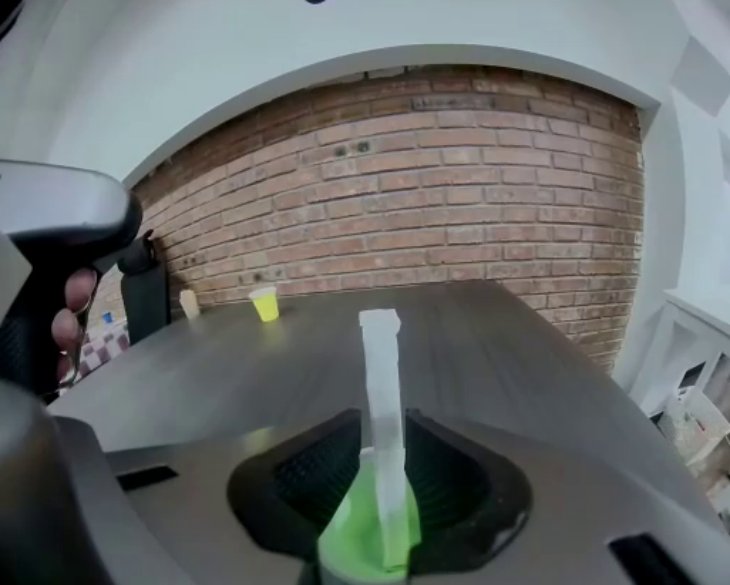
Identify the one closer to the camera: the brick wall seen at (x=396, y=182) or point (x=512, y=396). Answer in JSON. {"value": "point (x=512, y=396)"}
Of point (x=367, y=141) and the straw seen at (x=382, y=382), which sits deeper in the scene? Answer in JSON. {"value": "point (x=367, y=141)"}
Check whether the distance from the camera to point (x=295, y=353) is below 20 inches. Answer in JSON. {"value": true}
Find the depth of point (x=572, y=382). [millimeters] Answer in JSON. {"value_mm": 189}
